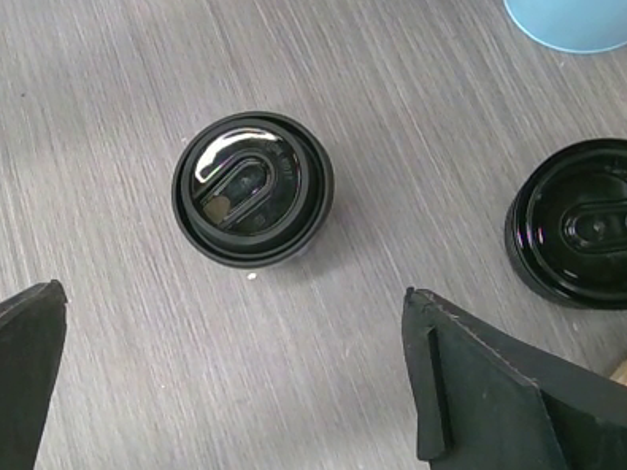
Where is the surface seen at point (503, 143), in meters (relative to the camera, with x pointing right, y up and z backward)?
(0.126, 0.061, -0.431)

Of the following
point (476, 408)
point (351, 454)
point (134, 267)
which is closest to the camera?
point (476, 408)

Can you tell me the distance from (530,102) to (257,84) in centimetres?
18.9

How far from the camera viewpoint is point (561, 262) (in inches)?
13.80

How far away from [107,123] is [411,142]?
0.745ft

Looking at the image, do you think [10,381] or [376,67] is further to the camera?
[376,67]

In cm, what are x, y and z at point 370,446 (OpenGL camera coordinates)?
(3.5, -13.4, -40.1)

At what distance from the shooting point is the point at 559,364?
4.01 inches

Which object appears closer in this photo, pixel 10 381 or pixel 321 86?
pixel 10 381

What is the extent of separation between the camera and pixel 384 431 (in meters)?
0.402

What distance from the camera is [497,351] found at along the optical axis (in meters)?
0.105

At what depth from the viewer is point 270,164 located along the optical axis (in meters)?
0.329

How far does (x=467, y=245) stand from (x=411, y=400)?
0.350 ft

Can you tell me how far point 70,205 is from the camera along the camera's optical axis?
0.451 meters

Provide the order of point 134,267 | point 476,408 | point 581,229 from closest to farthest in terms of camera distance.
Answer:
point 476,408, point 581,229, point 134,267

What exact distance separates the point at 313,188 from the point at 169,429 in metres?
0.203

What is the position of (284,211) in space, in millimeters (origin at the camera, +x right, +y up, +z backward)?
(-15, 12, -325)

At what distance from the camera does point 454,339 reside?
0.382 ft

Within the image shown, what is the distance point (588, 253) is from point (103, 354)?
313mm

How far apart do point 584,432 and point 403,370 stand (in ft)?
1.118

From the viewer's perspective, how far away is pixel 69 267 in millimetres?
442

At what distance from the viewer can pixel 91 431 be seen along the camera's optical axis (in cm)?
41.7

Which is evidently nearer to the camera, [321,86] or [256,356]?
[256,356]
